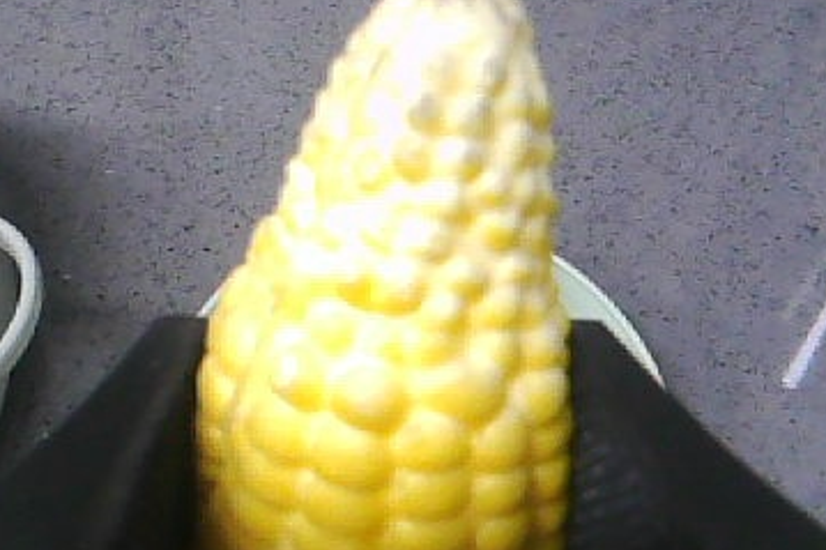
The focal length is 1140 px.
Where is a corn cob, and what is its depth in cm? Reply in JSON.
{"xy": [387, 367], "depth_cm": 9.8}
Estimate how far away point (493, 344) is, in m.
0.100
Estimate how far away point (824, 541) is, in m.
0.080
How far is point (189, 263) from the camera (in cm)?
50.0
